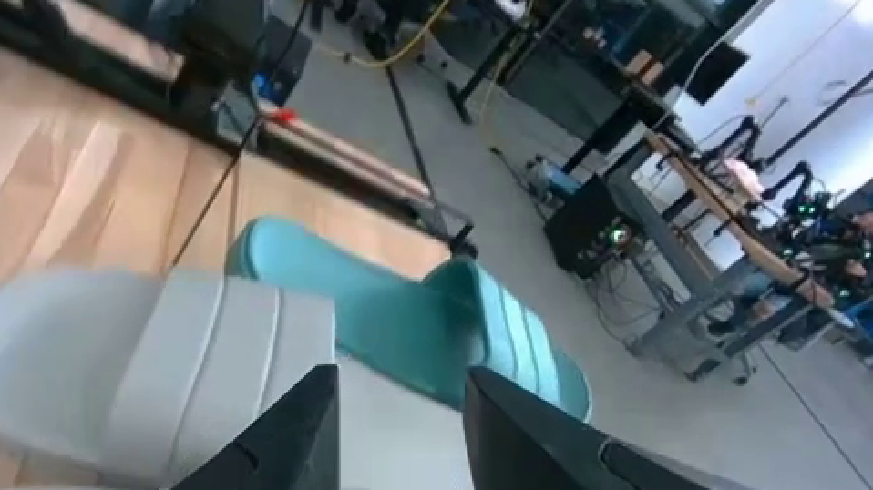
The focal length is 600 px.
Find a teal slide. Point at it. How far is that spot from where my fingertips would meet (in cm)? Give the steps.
Where the fingertips would meet: pixel (416, 388), depth ≈ 10.9 cm
Teal slide: pixel (425, 328), depth ≈ 35.3 cm
Forward = object depth - fingertip depth = 35.3 - 10.9 = 24.4 cm
Right of the fingertips ≈ 2.9 cm
Down from the fingertips ≈ 0.6 cm
Total distance = √(forward² + right² + down²) = √(24.4² + 2.9² + 0.6²) = 24.6 cm
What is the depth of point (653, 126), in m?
3.91
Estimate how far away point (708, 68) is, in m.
3.71
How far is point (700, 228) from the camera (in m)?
3.44
